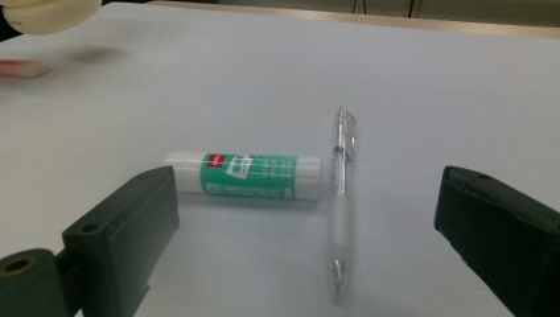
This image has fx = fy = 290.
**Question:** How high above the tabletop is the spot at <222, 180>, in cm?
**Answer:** roughly 1.6 centimetres

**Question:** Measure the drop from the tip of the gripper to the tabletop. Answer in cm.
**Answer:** roughly 5.5 centimetres

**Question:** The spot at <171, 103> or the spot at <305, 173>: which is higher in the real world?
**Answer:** the spot at <305, 173>

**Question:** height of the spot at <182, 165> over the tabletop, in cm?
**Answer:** roughly 2.2 centimetres

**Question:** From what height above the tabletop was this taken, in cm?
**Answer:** roughly 13.9 centimetres

